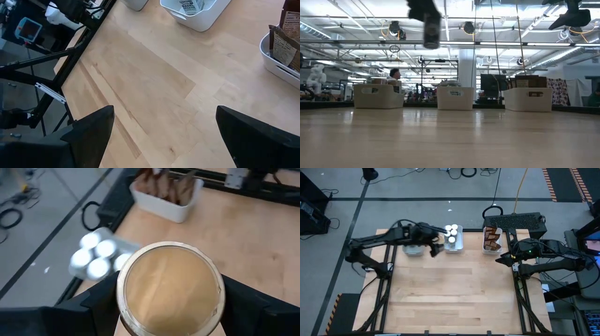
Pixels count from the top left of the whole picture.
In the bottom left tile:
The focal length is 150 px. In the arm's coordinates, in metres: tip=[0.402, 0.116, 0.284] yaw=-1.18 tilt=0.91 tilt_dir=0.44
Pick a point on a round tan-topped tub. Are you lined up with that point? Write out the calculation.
Round tan-topped tub: at (169, 290)
Going straight down, the gripper lands at: (165, 279)
Error right in the image ~ 0.001 m
Error up in the image ~ -0.013 m
Image right, in the arm's axes = (cos(yaw), sin(yaw)) = (cos(-1.18), sin(-1.18)) = (0.381, -0.925)
Image up, in the arm's axes = (-sin(yaw), cos(yaw)) = (0.925, 0.381)
Move = error right * image right + error up * image up = 0.001 * (0.381, -0.925) + (-0.013) * (0.925, 0.381) = (-0.012, -0.006) m
Target = tip + move = (0.402, 0.116) + (-0.012, -0.006) = (0.390, 0.110) m
Distance to move = sqrt((-0.012)**2 + (-0.006)**2) = 0.013 m
Lined up (within 0.02 m)? 0.013 < 0.02, so yes
